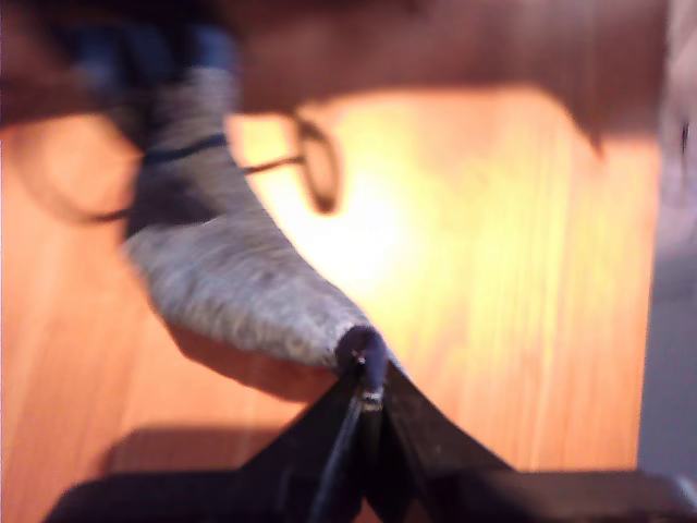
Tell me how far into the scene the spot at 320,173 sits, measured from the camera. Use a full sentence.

Seen from the camera, the spot at 320,173 lies at a depth of 22.8 cm.

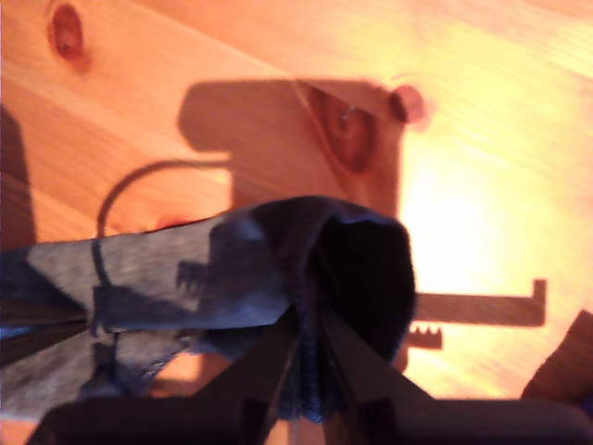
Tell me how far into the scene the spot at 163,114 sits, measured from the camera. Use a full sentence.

Seen from the camera, the spot at 163,114 lies at a depth of 18.3 cm.

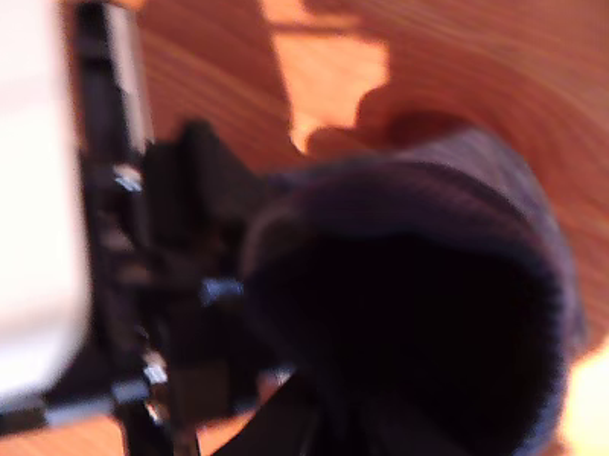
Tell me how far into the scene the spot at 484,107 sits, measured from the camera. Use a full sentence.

Seen from the camera, the spot at 484,107 lies at a depth of 20.7 cm.

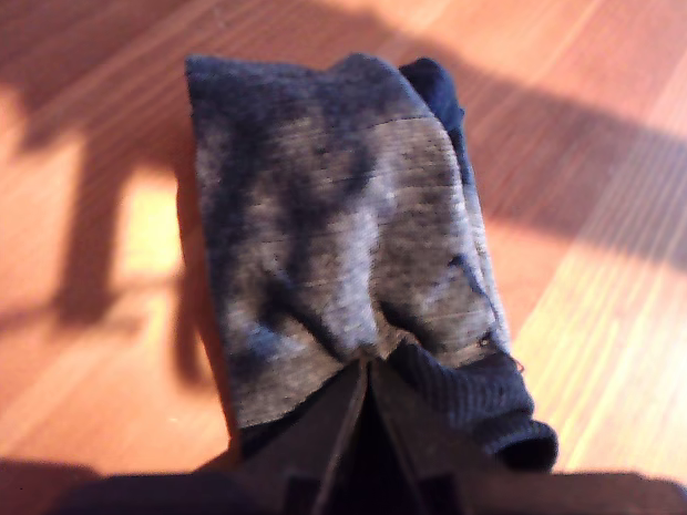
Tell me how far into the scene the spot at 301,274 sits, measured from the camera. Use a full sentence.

Seen from the camera, the spot at 301,274 lies at a depth of 11.6 cm.

